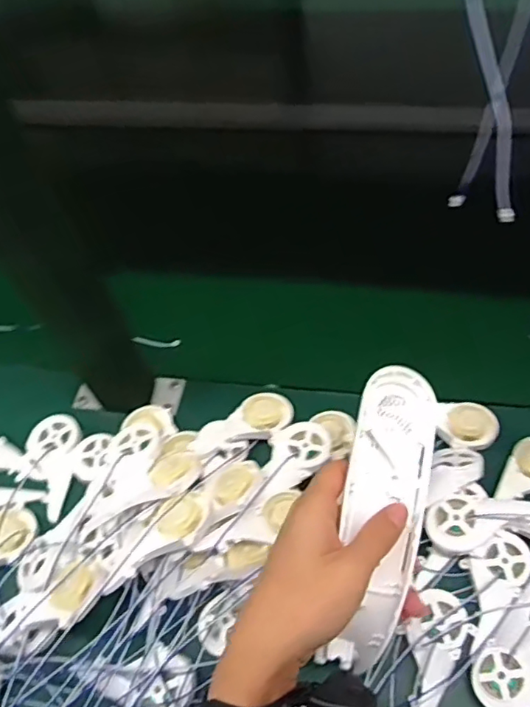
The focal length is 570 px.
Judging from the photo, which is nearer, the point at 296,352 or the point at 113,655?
the point at 113,655

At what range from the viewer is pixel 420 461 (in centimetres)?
35.8

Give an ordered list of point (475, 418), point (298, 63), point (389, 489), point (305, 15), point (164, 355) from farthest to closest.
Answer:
1. point (298, 63)
2. point (305, 15)
3. point (164, 355)
4. point (475, 418)
5. point (389, 489)

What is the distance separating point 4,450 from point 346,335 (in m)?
0.355

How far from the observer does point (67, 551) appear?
0.441m

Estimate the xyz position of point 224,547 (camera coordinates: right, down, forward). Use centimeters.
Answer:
(-3.0, 14.3, 40.9)

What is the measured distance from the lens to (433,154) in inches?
29.89

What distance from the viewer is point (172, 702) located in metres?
0.366

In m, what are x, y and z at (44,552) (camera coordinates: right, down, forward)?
(-0.170, 0.155, 0.440)

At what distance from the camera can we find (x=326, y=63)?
1.182 metres

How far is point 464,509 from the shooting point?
1.313ft

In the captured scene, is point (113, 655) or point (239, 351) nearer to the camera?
point (113, 655)

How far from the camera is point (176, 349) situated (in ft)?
1.950

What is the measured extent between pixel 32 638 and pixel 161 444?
171mm

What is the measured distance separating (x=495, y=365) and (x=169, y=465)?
0.346 meters

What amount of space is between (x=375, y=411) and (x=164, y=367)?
0.284 meters

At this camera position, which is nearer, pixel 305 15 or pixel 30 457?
pixel 30 457

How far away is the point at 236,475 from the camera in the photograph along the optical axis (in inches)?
17.66

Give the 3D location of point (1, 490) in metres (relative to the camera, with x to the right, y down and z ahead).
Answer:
(-0.228, 0.121, 0.503)

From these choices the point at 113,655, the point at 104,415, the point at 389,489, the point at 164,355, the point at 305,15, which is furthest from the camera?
the point at 305,15

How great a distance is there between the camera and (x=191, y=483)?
0.438 m

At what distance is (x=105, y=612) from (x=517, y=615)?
0.973ft

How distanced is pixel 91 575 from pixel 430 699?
0.253 m
